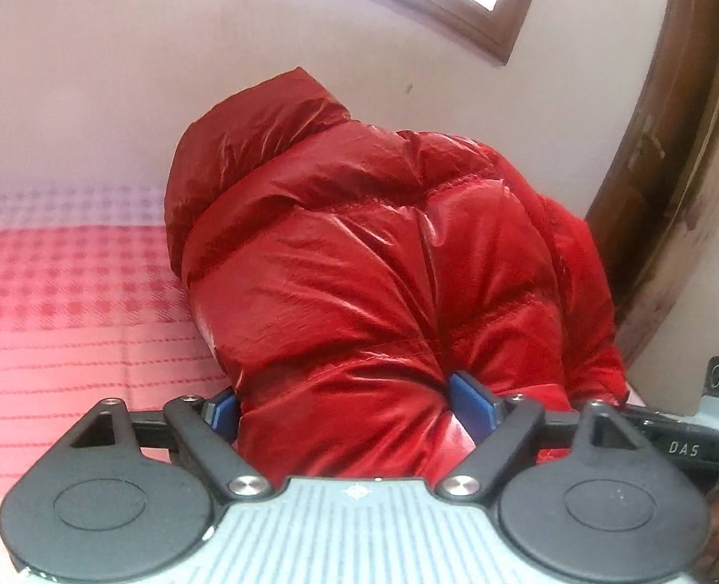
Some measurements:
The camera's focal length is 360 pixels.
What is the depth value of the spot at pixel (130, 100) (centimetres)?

30.1 cm

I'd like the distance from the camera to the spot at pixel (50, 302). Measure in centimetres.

23.3 cm

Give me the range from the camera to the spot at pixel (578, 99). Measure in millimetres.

552 mm

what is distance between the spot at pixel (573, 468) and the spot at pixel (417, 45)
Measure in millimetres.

500 mm

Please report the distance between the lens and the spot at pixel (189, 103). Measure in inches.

13.3 in

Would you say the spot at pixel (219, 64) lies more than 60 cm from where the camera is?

no

